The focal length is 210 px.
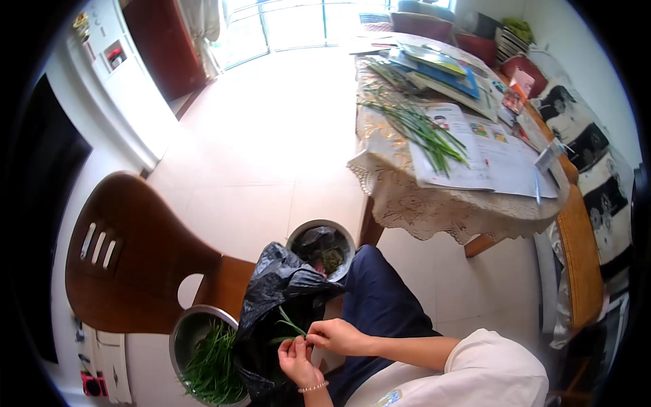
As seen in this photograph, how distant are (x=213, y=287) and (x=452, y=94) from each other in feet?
3.112

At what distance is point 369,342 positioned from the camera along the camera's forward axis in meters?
0.296

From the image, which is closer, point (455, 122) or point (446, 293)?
point (455, 122)

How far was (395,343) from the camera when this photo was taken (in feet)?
0.944

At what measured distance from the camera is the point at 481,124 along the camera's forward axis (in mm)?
419

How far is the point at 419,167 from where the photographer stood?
0.359 metres

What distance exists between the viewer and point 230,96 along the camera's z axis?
182.6 cm

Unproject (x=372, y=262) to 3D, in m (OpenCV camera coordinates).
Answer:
(0.119, 0.127, 0.565)

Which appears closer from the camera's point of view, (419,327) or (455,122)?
(455,122)

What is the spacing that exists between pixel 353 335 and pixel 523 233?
47.9 cm

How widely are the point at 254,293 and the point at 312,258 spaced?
581 mm

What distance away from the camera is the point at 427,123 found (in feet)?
1.338

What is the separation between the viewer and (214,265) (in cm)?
63.1

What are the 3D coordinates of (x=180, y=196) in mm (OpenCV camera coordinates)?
(-1257, -166, 1439)

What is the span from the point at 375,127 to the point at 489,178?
0.272 meters

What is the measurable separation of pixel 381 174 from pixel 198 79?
2.883 m

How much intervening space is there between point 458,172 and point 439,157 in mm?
48

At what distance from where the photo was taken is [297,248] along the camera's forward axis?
33.57 inches

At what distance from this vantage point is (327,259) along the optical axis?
953 millimetres

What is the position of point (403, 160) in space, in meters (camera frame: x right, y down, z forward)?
(0.143, -0.108, 0.375)

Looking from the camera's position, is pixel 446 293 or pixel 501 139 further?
pixel 446 293
